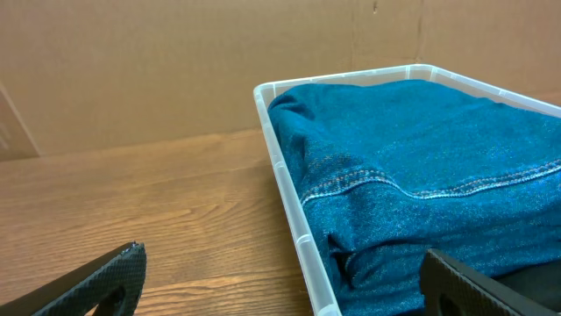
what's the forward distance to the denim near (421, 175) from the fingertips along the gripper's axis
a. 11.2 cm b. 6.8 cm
a
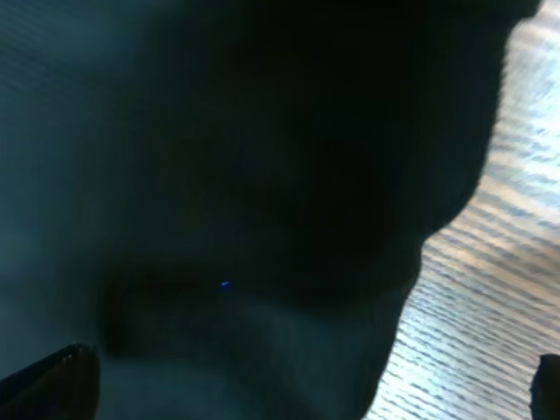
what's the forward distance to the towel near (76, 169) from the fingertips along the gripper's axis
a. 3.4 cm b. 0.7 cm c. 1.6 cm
a
